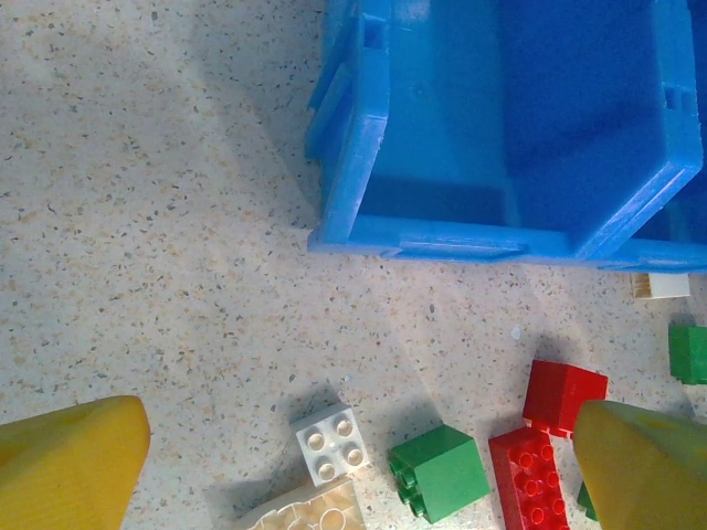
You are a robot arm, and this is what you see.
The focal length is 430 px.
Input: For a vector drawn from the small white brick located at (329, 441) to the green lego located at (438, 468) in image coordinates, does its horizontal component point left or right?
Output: Right.
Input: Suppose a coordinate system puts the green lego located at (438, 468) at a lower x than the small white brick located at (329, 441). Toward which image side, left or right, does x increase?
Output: Left.
